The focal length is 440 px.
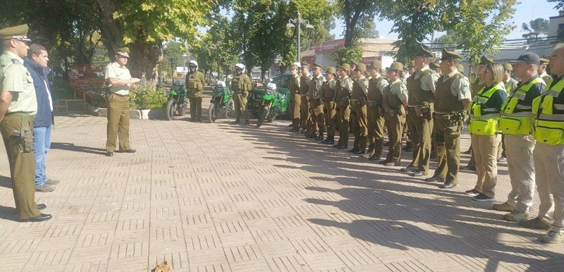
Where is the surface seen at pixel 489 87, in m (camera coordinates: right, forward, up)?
(2.74, 5.84, 0.64)

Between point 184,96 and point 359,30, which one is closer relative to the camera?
point 184,96

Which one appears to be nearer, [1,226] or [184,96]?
[1,226]

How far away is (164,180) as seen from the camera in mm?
6941

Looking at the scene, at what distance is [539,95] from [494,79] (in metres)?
0.95

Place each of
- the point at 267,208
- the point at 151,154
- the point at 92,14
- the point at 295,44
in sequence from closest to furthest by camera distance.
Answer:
the point at 267,208 < the point at 151,154 < the point at 92,14 < the point at 295,44

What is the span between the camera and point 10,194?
613cm

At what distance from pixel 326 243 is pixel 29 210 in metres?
3.31

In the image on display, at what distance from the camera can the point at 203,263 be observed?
397 centimetres

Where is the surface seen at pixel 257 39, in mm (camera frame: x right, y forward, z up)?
(-1733, 31562, 6907)

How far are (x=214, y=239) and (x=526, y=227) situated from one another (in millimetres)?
3481

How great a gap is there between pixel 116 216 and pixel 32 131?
53.1 inches

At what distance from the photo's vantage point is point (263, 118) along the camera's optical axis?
1373 cm

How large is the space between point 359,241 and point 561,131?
222cm

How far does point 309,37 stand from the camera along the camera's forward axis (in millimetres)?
36438

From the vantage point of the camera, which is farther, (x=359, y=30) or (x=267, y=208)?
(x=359, y=30)

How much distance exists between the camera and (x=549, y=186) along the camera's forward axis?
4.52m

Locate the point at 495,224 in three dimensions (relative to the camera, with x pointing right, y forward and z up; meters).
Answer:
(2.47, 5.11, -1.02)

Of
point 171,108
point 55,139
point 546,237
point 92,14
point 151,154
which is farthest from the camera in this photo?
point 92,14

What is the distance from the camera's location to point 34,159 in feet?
16.4

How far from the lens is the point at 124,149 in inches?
360

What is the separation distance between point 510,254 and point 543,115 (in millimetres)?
1422

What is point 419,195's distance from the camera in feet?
20.6
